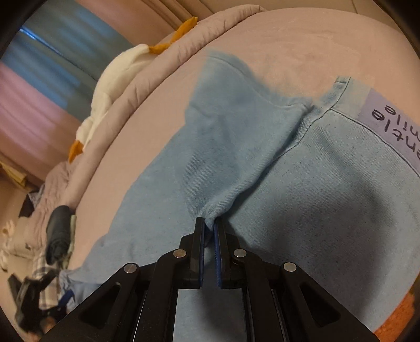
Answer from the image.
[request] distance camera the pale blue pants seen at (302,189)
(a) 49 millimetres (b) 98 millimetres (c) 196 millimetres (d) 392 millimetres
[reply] b
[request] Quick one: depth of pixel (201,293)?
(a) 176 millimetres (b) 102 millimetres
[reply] b
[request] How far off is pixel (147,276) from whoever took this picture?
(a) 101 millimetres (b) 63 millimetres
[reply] b
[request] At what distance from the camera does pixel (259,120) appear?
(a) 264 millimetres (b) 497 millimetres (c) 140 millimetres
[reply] c
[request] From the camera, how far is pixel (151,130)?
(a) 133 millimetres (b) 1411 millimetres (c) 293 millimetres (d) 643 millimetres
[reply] c
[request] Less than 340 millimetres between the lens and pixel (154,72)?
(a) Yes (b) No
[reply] b
